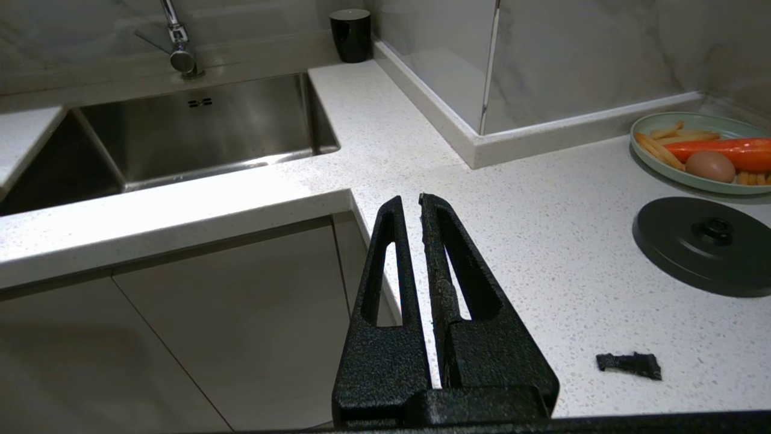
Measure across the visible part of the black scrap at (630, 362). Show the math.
True size ≈ 5.3 cm
Opposite edges: (596, 357), (660, 368)
Size in pixels = √((660 − 596)² + (368 − 357)²) = 65 px
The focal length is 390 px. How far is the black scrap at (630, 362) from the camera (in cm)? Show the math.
Distance = focal length × true size / size in pixels = 390 × 5.3 / 65 = 31.8 cm
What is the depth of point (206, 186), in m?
0.563
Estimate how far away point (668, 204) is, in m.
0.479
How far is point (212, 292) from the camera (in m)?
0.614
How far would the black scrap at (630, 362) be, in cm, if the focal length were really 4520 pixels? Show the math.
Distance = focal length × true size / size in pixels = 4520 × 5.3 / 65 = 368.6 cm
